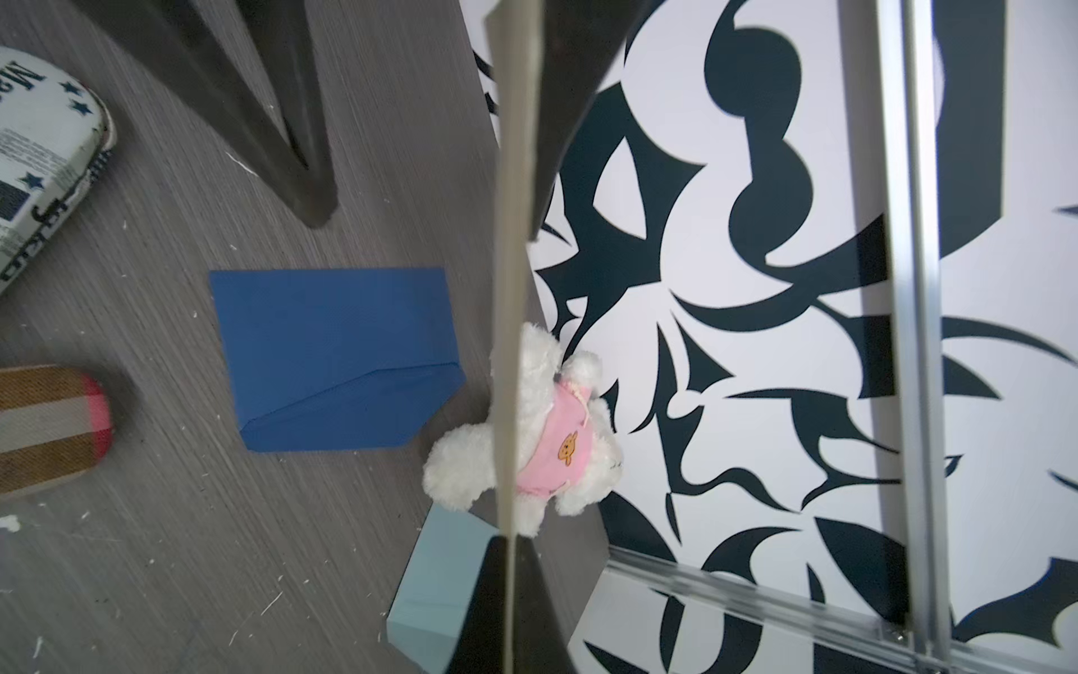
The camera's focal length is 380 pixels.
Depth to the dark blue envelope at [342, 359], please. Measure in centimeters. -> It's roughly 34cm from the lens.
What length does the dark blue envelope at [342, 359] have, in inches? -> Looks like 8in.
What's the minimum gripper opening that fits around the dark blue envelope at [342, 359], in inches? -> Best guess: 6in.
